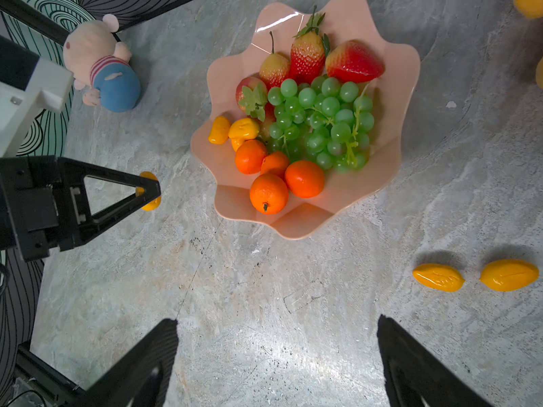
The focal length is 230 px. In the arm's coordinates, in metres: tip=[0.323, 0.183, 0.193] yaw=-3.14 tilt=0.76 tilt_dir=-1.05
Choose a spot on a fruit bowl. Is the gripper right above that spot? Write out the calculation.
Fruit bowl: pixel (348, 23)
Spot straight below the gripper: (342, 275)
Error right in the image ≈ 0.027 m
Error up in the image ≈ 0.243 m
Image right, in the arm's axes = (cos(yaw), sin(yaw)) = (cos(-3.14), sin(-3.14)) = (-1.000, -0.002)
Image up, in the arm's axes = (-sin(yaw), cos(yaw)) = (0.002, -1.000)
Move = error right * image right + error up * image up = 0.027 * (-1.000, -0.002) + 0.243 * (0.002, -1.000) = (-0.027, -0.243) m
New position = tip + move = (0.323, 0.183) + (-0.027, -0.243) = (0.296, -0.060) m
Distance to move = sqrt((-0.027)^2 + (-0.243)^2) = 0.244 m
Lined up (within 0.02 m)? 0.244 >= 0.02, so no
